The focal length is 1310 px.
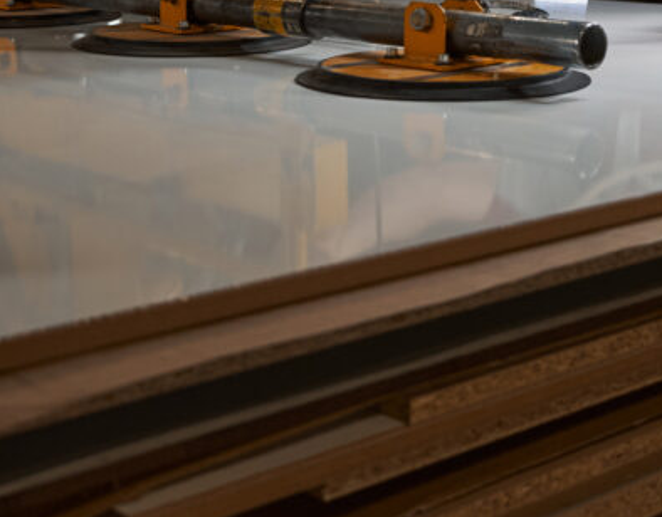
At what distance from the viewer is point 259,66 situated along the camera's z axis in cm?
177

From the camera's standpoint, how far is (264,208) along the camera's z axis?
39.5 inches

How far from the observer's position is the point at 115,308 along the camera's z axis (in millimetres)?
765

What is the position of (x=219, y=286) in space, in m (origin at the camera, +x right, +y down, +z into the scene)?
(-0.07, 0.02, 0.81)

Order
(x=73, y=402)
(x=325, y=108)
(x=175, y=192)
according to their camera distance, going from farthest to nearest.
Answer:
1. (x=325, y=108)
2. (x=175, y=192)
3. (x=73, y=402)

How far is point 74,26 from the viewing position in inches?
86.6

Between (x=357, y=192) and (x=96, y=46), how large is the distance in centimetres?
93

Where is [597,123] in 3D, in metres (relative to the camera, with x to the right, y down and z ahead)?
(0.27, -0.14, 1.34)

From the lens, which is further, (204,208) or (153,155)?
(153,155)

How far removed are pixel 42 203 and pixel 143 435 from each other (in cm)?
30

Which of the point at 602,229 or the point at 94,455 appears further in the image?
the point at 602,229

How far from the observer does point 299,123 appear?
4.43 feet

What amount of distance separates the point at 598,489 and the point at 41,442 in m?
0.48

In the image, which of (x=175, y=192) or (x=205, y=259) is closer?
(x=205, y=259)

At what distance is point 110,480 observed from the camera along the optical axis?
2.52ft

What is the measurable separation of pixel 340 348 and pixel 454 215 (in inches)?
5.9

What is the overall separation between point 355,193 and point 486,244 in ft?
0.50

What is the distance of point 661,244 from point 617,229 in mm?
41

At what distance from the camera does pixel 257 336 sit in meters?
0.78

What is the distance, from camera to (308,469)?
823 millimetres

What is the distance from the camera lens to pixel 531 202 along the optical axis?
3.33ft

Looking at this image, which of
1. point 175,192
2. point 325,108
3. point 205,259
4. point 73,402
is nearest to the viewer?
point 73,402

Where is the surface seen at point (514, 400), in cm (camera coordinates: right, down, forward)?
(13, 10, 94)
